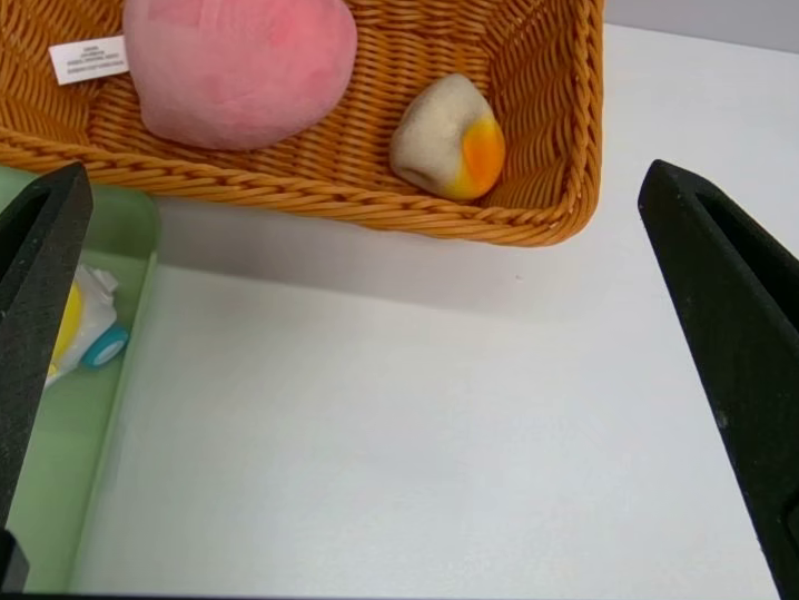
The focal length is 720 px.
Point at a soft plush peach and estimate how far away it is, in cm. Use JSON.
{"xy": [237, 29], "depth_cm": 33.5}
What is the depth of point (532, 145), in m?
0.363
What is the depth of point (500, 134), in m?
0.384
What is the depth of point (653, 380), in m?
0.380
